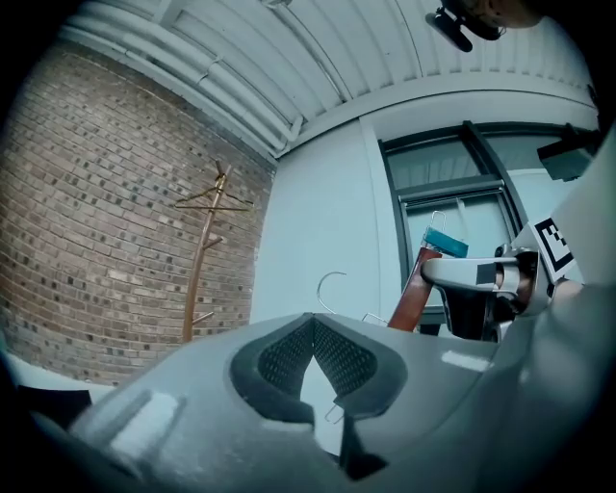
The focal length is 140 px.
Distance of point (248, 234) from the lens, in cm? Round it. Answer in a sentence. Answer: It's about 123 cm away.
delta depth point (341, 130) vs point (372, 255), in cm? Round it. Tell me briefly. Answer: 45 cm behind.
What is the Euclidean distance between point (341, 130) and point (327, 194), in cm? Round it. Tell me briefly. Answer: Around 77 cm, point to point.
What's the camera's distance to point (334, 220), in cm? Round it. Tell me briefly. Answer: Roughly 93 cm.
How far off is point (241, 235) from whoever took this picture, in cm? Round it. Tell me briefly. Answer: Depth: 117 cm.
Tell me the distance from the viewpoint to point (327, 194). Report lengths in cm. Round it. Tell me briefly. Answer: Around 103 cm.
